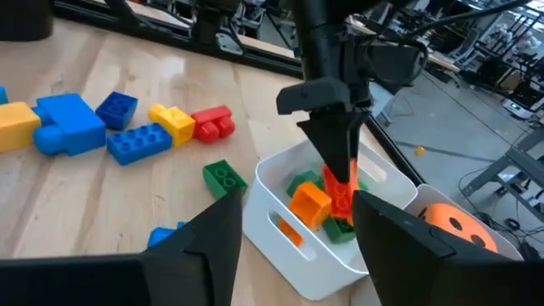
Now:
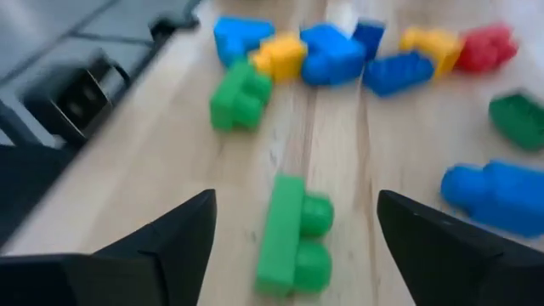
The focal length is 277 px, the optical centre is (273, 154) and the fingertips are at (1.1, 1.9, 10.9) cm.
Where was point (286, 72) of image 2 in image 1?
[14, 142]
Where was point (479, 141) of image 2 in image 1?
[193, 200]
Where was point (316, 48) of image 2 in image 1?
[52, 119]
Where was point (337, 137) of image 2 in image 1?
[63, 206]
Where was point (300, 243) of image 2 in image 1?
out of view
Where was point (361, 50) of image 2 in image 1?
[100, 123]
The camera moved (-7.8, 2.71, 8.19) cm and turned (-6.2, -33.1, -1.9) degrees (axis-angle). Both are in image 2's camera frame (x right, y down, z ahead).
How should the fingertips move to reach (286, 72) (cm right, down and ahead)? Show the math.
In image 1: (14, 142)
Lens distortion: small
Corrected for the turn = (14, 142) rotated by (6.2, 33.1, 1.9) degrees = (224, 114)
Shift in x = 224 - 286 = -62 px
Pixels from centre = 224 - 273 = -49 px
Depth = (focal length * move right - pixels from centre * move ahead) / shift = (277 * (-7.8) - (-49) * 8.19) / (-62) = (-2160.6 - (-401.31)) / (-62) = -1759.29 / (-62) = 28.4 cm
Right of the camera = (x - centre x) * depth / focal length = (286 - 273) * 28.4 / 277 = 1.3 cm
Down from the camera = (y - centre y) * depth / focal length = (72 - 154) * 28.4 / 277 = -8.4 cm
From the fingertips = (right, down, depth) - fingertips = (1.3, -8.4, 28.4) - (1.1, 1.9, 10.9) = (0.2, -10.3, 17.5) cm
Is that point where the fingertips would close? no
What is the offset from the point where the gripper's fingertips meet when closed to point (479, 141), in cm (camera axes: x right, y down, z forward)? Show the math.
In image 1: (193, 200)
Lens distortion: small
Corrected for the turn = (193, 200) rotated by (6.2, 33.1, 1.9) degrees = (357, 169)
Shift in x = 357 - 479 = -122 px
Pixels from centre = 357 - 273 = 84 px
Depth = (focal length * move right - pixels from centre * move ahead) / shift = (277 * (-7.8) - 84 * 8.19) / (-122) = (-2160.6 - 687.96) / (-122) = -2848.56 / (-122) = 23.3 cm
Right of the camera ≈ 17.5 cm
Down from the camera ≈ -1.1 cm
From the fingertips = (right, down, depth) - fingertips = (17.5, -1.1, 23.3) - (1.1, 1.9, 10.9) = (16.4, -3.0, 12.4) cm
Is that point where the fingertips would close? no
